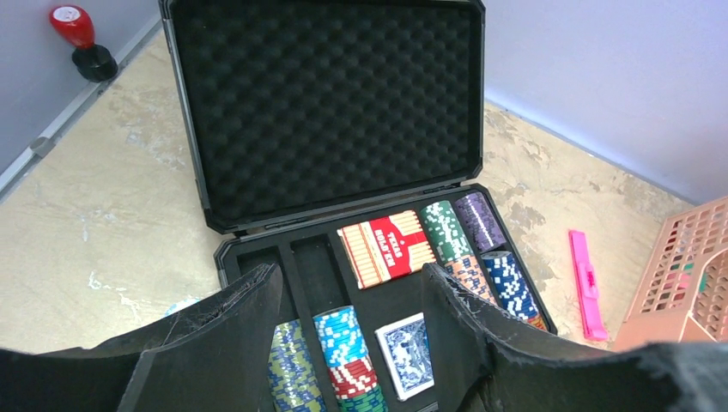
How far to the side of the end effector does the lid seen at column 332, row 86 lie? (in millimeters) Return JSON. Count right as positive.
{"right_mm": -30}
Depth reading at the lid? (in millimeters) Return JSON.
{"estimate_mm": 381}
